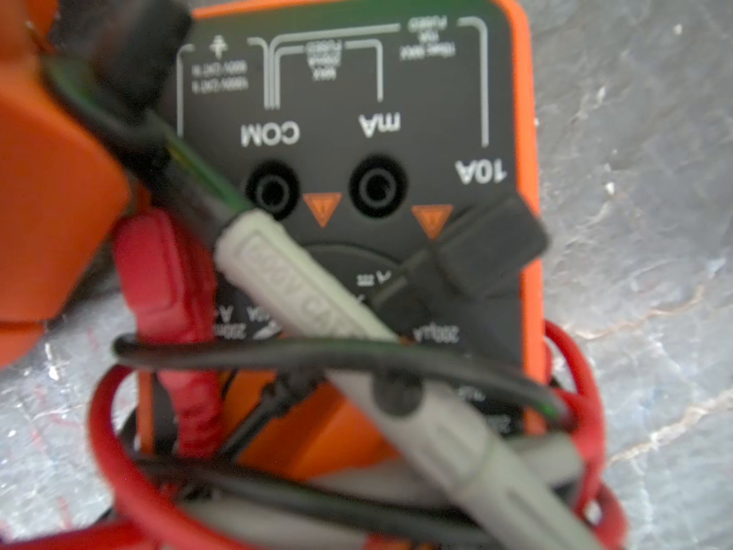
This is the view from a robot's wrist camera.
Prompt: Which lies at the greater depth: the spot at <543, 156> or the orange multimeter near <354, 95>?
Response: spot at <543, 156>

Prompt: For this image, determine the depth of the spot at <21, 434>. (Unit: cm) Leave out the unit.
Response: 8.9

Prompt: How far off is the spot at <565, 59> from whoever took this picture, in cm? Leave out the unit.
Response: 8.7

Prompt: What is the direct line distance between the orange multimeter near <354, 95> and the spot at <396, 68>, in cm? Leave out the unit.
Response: 0.9

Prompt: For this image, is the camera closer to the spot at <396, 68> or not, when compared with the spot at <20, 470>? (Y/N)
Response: Y

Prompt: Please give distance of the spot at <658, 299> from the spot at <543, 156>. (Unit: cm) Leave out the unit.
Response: 5.5

